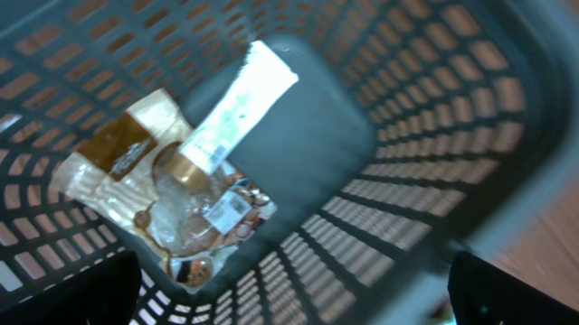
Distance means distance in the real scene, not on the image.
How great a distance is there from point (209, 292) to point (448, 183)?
1.014ft

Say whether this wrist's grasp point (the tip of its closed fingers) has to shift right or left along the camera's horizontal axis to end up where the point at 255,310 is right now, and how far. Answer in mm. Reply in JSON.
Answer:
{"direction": "left", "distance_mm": 33}

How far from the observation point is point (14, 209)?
0.251 metres

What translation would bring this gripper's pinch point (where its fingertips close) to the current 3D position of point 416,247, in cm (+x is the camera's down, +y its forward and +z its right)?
(2.3, 10.1, 8.5)

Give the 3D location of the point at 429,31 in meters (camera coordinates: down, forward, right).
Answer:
(-0.115, 0.253, 0.120)

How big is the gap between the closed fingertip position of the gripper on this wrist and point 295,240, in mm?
273

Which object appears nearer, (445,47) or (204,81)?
(445,47)

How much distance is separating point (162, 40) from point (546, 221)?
62.1cm

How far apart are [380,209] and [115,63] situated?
271mm

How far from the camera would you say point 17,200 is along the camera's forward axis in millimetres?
256

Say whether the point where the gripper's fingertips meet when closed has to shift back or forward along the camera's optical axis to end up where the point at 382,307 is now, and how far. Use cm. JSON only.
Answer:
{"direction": "forward", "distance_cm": 7.9}

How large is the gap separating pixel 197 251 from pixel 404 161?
0.273m

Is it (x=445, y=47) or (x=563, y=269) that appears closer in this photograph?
(x=445, y=47)

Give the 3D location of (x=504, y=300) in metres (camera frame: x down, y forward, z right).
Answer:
(0.031, 0.067, 0.049)

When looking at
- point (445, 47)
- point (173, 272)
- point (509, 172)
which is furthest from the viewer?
point (173, 272)

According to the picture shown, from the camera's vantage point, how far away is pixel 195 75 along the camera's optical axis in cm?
36.0

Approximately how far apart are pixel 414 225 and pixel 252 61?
0.287m

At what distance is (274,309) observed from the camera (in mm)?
259

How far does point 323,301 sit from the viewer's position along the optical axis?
0.720 feet

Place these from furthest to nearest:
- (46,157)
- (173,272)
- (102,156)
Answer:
(173,272), (102,156), (46,157)

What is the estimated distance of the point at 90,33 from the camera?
0.211m

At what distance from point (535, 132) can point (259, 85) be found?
290 millimetres

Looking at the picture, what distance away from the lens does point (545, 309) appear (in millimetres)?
61

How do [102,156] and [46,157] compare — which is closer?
[46,157]

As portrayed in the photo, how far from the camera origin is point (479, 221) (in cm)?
17.5

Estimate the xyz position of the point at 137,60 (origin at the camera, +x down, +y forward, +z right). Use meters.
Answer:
(-0.094, 0.268, -0.142)

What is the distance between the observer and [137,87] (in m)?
0.301
